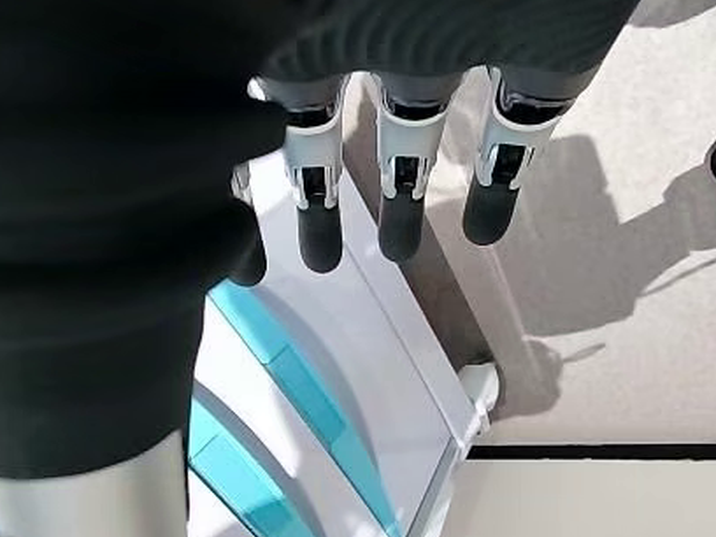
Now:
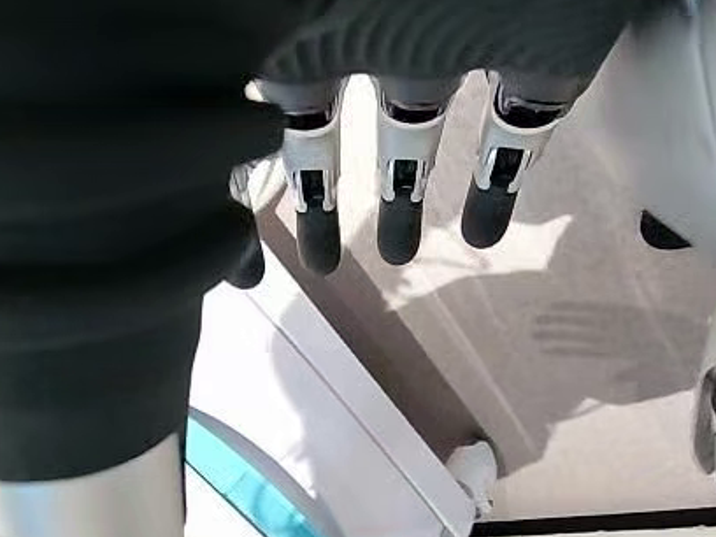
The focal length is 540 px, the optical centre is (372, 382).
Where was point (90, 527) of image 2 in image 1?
on the gripper
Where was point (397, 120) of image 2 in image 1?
on the gripper
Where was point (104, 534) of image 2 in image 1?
on the gripper
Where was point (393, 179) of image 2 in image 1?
on the gripper
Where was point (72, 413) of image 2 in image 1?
on the gripper
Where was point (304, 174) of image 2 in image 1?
on the gripper
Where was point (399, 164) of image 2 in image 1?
on the gripper
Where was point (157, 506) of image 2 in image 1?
on the gripper
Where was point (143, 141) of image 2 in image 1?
on the gripper
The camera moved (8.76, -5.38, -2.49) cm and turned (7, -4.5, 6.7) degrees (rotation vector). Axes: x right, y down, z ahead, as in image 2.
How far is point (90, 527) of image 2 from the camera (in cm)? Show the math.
Same point in image 1: it moves with the camera, so can't triangulate
Depth ~ 6.4 cm
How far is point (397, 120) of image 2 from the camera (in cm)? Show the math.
Same point in image 1: it moves with the camera, so can't triangulate
Depth ~ 12.9 cm
